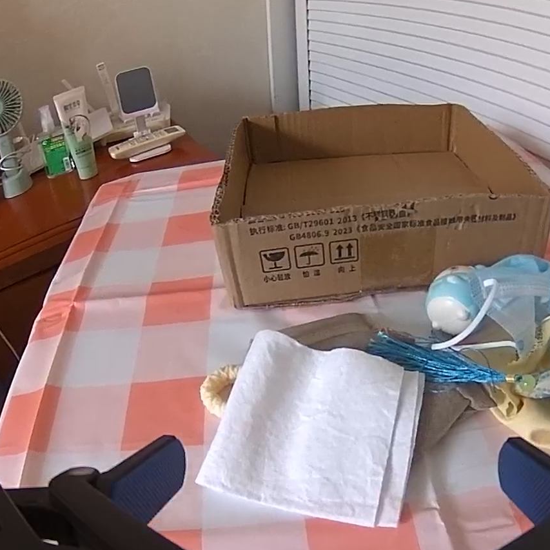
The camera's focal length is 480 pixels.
Query: What would you say the width of the white towel at pixel column 317, row 430 is in centimeters? Return JSON.
Result: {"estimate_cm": 10.5}
